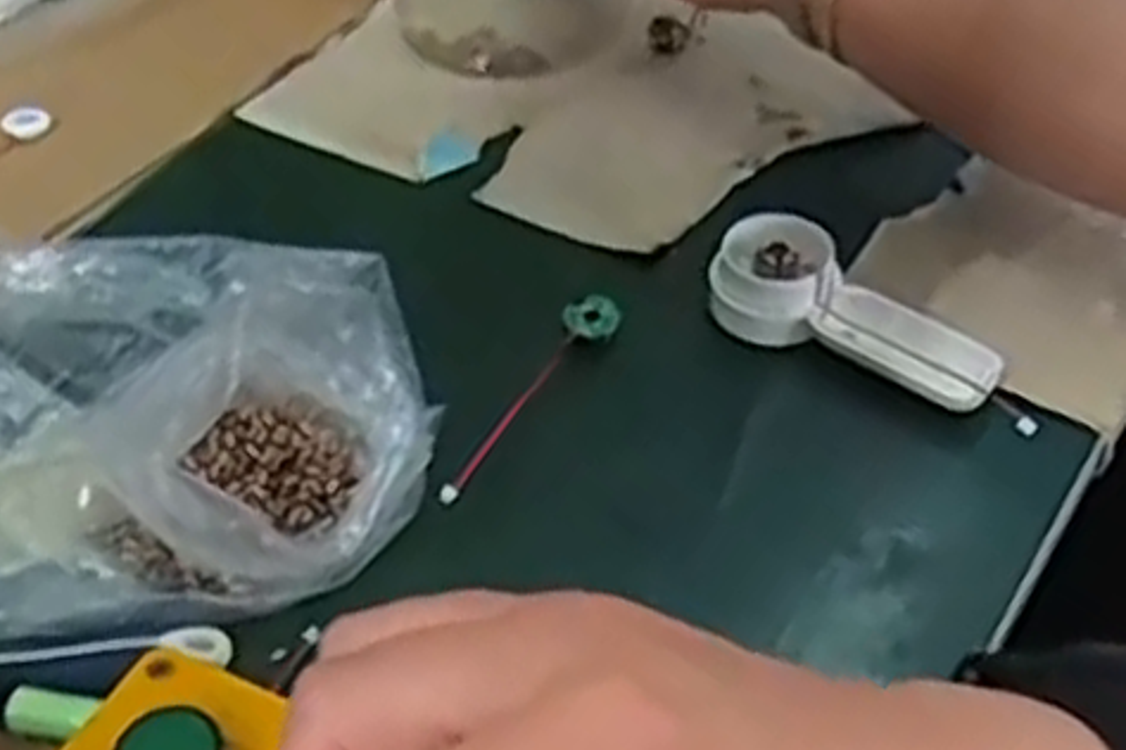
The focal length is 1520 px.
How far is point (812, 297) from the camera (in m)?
0.548
